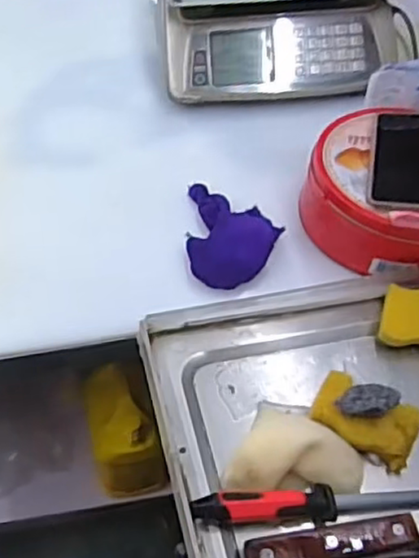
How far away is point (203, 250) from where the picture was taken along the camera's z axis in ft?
2.643

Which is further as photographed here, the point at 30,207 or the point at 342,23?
the point at 342,23

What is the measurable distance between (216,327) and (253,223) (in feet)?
0.466

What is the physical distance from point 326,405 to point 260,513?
0.139m

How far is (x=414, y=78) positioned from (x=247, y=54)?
0.849ft

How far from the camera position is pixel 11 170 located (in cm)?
95.6

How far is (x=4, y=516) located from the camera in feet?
4.040

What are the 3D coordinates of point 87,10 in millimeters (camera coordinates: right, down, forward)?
(-242, -514, 1247)

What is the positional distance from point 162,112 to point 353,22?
1.036 ft

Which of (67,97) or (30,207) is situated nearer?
(30,207)

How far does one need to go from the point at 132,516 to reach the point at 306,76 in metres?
1.025

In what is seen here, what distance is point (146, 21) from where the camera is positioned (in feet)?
4.063

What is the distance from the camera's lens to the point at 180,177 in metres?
0.947

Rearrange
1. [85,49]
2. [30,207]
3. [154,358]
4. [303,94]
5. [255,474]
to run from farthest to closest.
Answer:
[85,49]
[303,94]
[30,207]
[154,358]
[255,474]

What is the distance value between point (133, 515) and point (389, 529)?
3.141 feet

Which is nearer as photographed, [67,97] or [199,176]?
[199,176]

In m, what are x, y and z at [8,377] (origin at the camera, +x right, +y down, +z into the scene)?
(-0.434, 0.212, 1.309)

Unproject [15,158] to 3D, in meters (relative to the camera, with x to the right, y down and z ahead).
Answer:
(-0.301, -0.186, 0.963)

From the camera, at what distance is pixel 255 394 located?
29.47 inches

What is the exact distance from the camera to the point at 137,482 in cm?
124.7

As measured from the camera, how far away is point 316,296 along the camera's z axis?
2.603 ft

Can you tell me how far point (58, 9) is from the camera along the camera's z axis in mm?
1250

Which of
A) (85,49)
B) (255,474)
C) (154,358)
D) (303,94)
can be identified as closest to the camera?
(255,474)
